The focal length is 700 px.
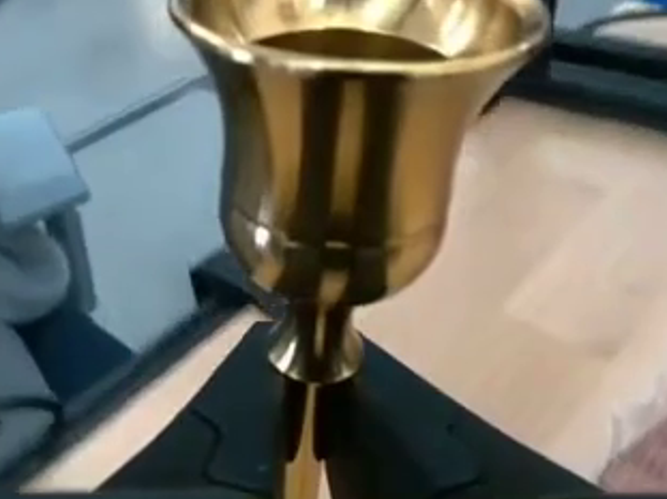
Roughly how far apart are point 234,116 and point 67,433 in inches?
9.13

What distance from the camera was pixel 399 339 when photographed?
0.992 feet

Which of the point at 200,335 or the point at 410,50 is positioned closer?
the point at 410,50

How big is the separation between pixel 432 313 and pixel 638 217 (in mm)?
123

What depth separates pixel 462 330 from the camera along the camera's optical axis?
30.6cm

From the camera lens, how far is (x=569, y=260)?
339 mm

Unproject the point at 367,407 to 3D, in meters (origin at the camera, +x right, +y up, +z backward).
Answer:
(0.003, -0.017, -0.078)

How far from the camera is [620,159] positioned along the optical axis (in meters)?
0.405

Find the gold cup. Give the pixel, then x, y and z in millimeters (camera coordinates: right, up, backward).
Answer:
(357, 78), at (2, 17, -68)

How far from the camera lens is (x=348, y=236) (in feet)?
0.255

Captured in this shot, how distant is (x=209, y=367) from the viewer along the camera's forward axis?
29.3cm

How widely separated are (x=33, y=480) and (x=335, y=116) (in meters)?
0.235

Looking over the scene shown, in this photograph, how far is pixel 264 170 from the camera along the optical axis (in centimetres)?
7.6

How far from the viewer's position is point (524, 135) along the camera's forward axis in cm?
43.0

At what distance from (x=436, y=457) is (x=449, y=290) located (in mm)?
263

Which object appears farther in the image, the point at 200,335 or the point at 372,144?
the point at 200,335

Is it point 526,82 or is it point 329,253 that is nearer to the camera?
point 329,253

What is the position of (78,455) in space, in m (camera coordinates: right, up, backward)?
(-0.099, -0.080, -0.259)
